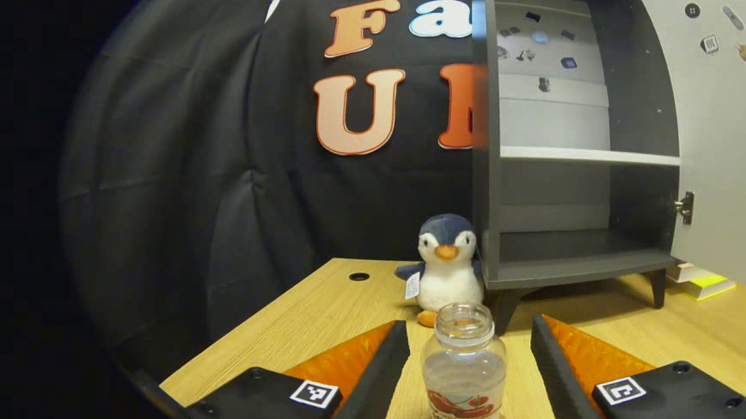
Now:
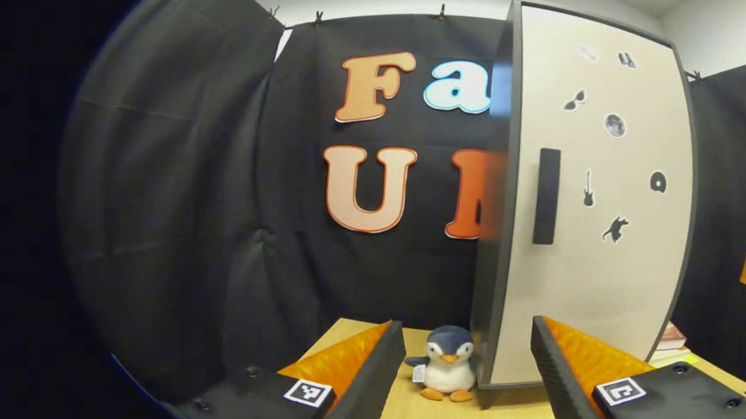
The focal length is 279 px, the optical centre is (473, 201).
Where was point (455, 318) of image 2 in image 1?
hidden
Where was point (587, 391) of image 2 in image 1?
on the gripper
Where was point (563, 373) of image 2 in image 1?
on the gripper
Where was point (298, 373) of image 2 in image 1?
on the gripper
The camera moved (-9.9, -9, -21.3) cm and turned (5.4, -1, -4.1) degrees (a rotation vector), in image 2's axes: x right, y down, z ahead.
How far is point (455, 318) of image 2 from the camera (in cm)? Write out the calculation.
In image 1: hidden, so can't triangulate
Estimated depth ≈ 98.5 cm
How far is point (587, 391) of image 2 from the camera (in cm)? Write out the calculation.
In image 1: it moves with the camera, so can't triangulate
Estimated depth ≈ 6.7 cm
